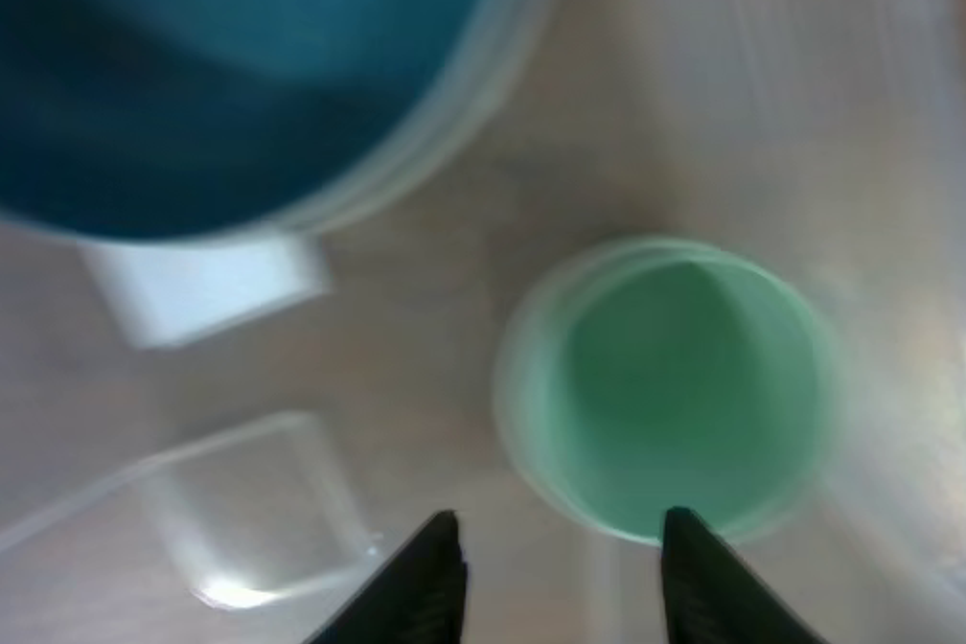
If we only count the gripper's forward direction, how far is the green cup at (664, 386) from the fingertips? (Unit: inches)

5.4 in or so.

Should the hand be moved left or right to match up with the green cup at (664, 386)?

Right, I think.

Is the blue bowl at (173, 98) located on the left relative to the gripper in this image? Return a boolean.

true

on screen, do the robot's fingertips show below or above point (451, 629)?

The robot's fingertips appear above point (451, 629) in the photo.

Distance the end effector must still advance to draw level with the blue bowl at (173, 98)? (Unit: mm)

About 135 mm along the axis.

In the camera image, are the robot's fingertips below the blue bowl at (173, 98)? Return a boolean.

True.

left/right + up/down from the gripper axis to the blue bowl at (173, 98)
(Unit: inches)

The gripper should go 4.9 in left and 2.0 in up.

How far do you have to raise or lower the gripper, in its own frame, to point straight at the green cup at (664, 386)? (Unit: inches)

Go 2.3 in down.

